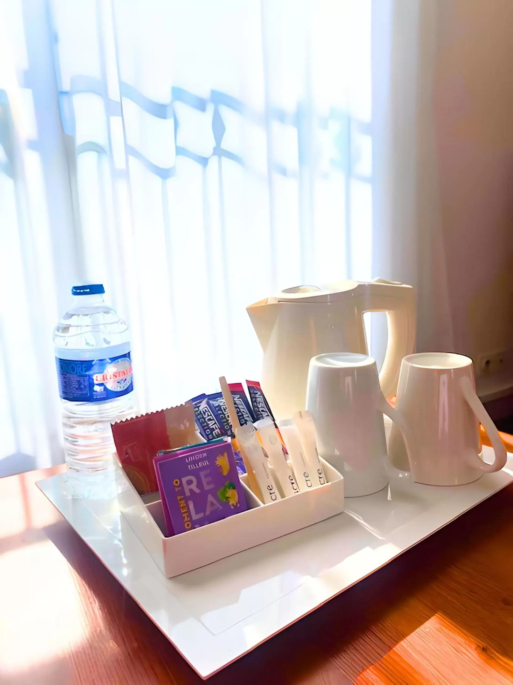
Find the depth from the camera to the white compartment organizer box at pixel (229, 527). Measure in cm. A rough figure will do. Roughly 55 cm.
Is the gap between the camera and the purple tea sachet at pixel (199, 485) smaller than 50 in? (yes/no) Yes
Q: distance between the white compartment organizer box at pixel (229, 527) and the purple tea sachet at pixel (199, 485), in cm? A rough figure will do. I'd say 4 cm.
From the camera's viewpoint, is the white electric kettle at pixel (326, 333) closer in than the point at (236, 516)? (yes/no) No
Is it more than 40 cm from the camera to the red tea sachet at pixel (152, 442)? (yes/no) Yes
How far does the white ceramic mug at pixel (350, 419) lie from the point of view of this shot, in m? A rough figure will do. Maybe 0.62 m.
